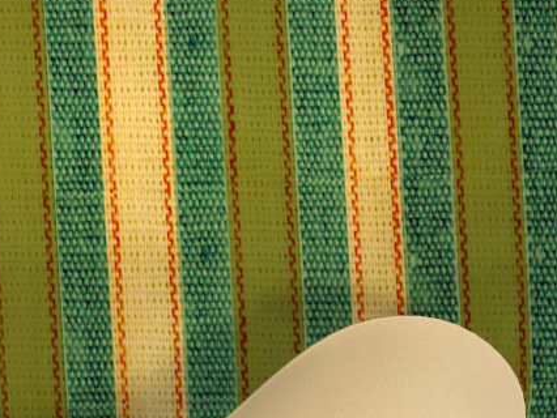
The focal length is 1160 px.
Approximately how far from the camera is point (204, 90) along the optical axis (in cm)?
94

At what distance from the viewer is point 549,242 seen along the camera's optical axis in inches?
38.0

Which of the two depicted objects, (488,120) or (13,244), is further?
(488,120)

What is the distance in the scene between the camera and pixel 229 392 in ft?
3.04

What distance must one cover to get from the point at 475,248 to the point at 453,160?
0.24 ft

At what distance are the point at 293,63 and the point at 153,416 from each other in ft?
1.00

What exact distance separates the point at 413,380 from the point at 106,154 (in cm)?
33

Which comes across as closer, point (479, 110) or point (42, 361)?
point (42, 361)

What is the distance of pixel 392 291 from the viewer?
945mm

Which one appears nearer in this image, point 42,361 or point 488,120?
point 42,361

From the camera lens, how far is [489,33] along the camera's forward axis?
3.19 ft

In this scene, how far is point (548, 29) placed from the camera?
0.98 metres

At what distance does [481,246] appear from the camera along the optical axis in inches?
37.7

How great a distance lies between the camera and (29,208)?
2.99 ft

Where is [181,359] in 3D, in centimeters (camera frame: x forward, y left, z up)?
(92, 8, -12)

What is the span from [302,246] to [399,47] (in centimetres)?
18

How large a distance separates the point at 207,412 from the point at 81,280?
147 millimetres

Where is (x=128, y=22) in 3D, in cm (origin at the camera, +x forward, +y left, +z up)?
(93, 12, 15)

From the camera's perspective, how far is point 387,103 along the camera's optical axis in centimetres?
96

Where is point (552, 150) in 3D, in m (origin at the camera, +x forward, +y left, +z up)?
(0.97, -0.22, 0.04)

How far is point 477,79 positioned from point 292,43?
151mm
